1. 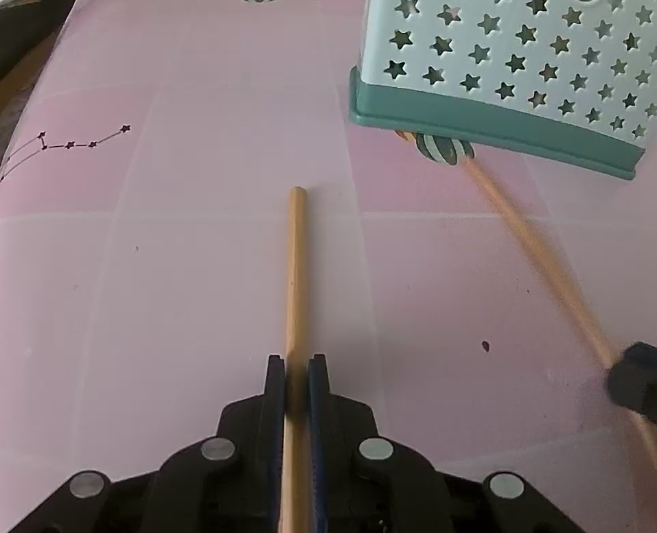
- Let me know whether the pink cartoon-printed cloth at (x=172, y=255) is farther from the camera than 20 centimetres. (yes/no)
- no
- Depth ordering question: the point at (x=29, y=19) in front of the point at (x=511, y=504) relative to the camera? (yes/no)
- no
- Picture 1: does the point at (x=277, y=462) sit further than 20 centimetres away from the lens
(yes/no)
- no
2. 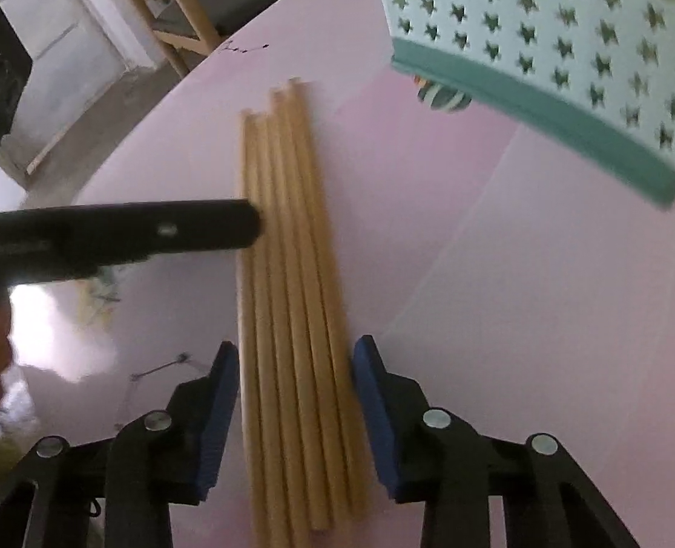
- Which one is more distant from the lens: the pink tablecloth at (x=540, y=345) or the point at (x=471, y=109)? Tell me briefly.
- I'd go with the point at (x=471, y=109).
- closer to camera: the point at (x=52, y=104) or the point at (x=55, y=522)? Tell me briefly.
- The point at (x=55, y=522), by the look of it.
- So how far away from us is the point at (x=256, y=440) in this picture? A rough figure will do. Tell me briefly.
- It's 13 centimetres away.
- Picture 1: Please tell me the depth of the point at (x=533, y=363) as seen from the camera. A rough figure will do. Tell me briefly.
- I'd estimate 14 centimetres.
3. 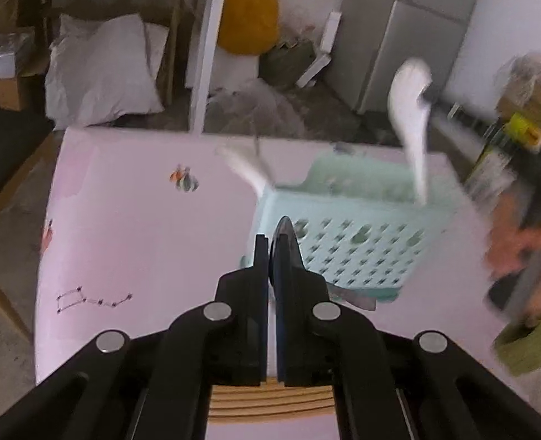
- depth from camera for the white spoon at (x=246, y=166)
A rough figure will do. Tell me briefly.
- Roughly 27 centimetres.
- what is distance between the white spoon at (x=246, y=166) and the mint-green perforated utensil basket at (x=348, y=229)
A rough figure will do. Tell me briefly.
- Looks like 10 centimetres.
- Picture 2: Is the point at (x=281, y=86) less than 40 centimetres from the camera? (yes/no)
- yes
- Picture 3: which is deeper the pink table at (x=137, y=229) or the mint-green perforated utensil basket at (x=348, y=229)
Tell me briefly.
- That would be the pink table.
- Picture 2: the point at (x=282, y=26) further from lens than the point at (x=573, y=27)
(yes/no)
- yes
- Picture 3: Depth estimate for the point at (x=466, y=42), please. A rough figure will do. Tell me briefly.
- Maybe 172 centimetres.
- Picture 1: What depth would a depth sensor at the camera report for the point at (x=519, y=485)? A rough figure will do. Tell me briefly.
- Roughly 7 centimetres from the viewpoint.
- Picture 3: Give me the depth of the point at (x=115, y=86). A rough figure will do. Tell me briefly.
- It's roughly 132 centimetres from the lens.
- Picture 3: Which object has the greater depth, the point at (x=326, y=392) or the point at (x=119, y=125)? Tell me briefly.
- The point at (x=119, y=125) is further.
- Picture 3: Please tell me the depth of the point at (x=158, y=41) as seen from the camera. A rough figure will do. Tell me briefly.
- The camera is 133 centimetres from the point at (x=158, y=41).
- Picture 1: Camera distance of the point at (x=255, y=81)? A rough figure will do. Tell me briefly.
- The camera is 22 centimetres from the point at (x=255, y=81).
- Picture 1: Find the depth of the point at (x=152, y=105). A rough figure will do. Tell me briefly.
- I'd estimate 20 centimetres.
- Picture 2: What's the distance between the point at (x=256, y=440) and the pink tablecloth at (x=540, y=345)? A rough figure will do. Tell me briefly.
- roughly 11 centimetres
